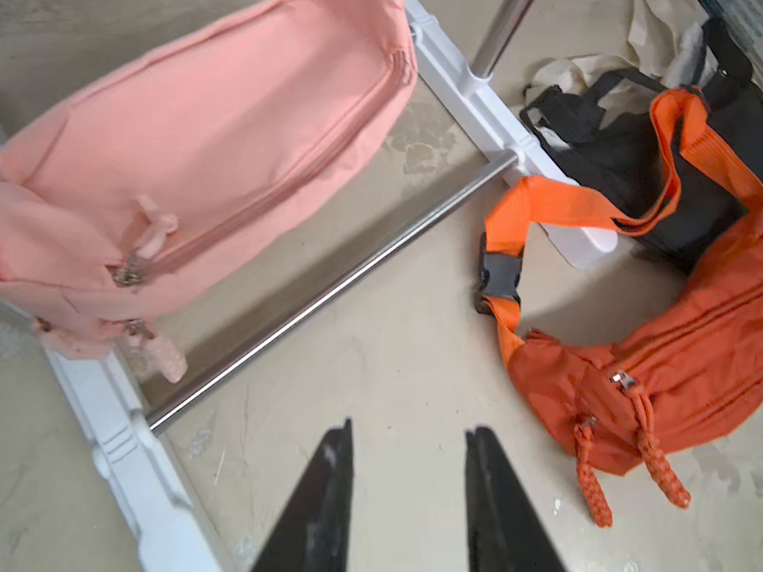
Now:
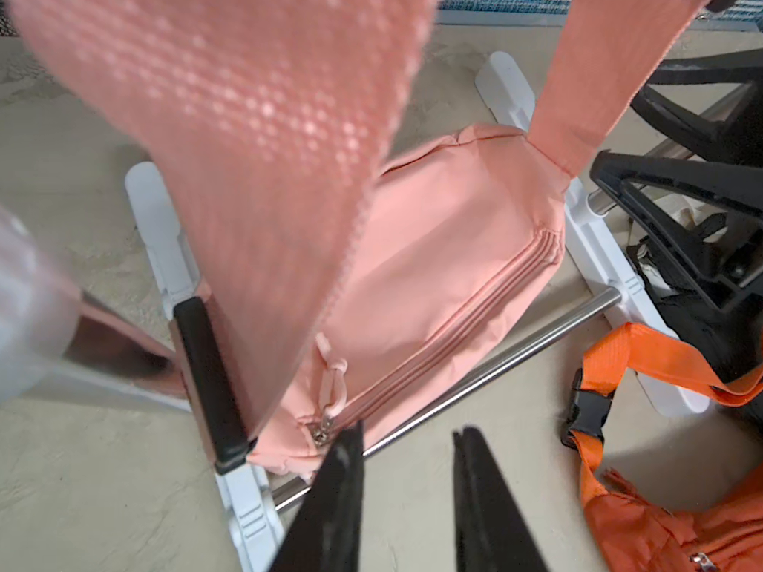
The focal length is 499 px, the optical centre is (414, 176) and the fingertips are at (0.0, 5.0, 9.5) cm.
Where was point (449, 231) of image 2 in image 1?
[297, 80]
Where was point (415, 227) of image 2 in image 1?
[259, 83]
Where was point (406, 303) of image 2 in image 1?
[251, 155]
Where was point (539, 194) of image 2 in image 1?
[377, 6]
